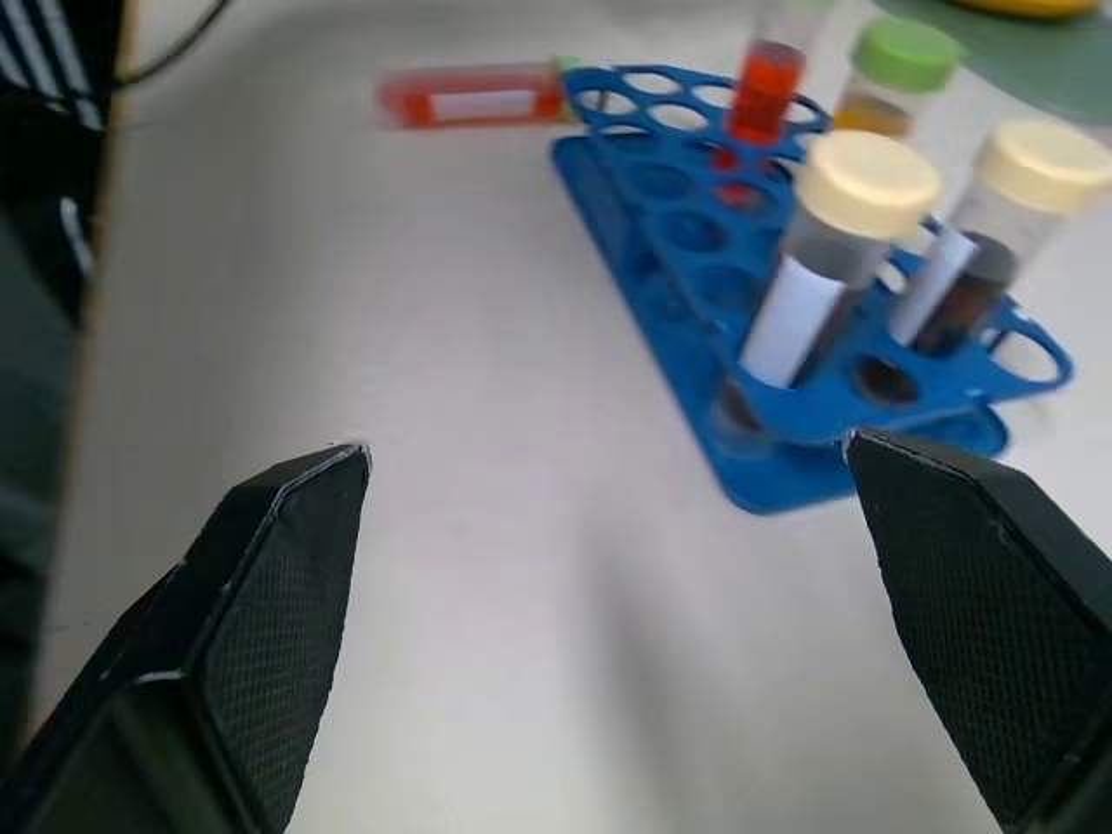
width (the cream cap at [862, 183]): 0.032 m
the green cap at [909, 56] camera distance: 0.228 m
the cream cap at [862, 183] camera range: 0.170 m
